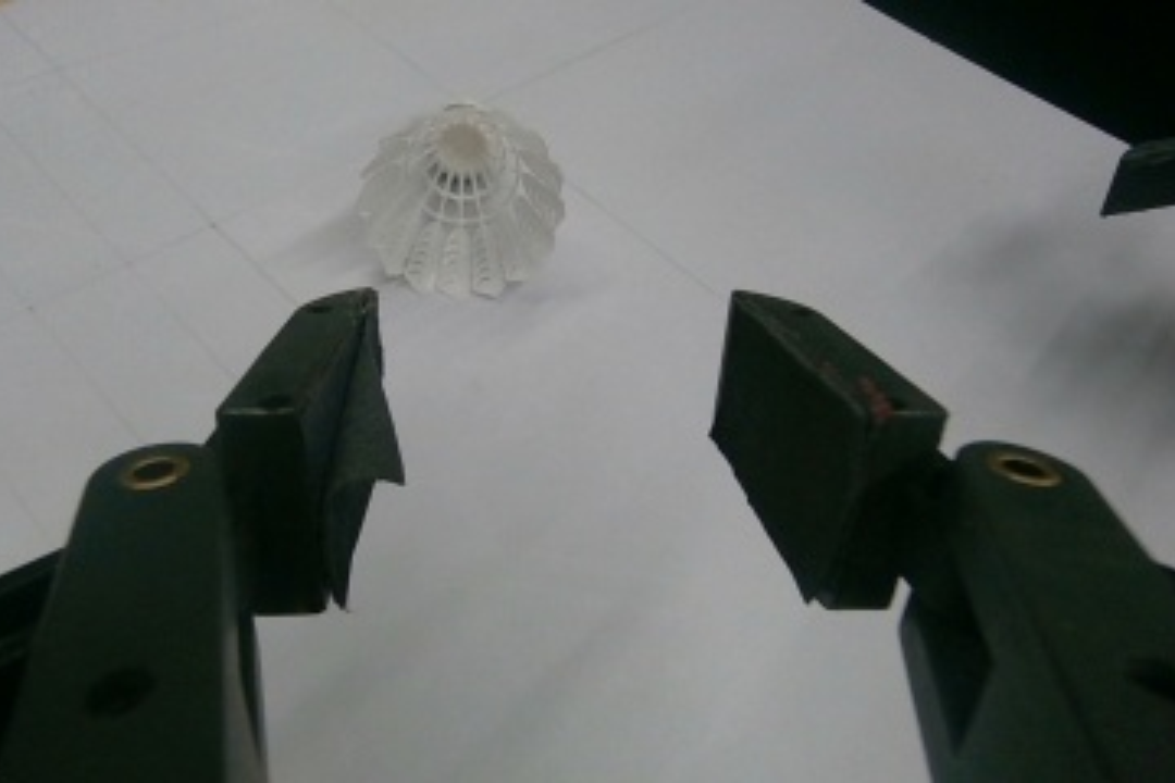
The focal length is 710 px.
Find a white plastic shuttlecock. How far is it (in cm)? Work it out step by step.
Position in the image: (487, 216)
Endpoints: (379, 251), (547, 158)
Apparent size = sqrt((547 - 379)^2 + (251 - 158)^2) = 192 px
Physical size ≈ 6.2 cm
Distance = focal length * physical size / apparent size = 710 * 6.2 / 192 = 22.9 cm
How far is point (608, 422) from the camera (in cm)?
22.0
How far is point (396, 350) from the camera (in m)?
0.221
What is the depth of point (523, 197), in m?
0.237
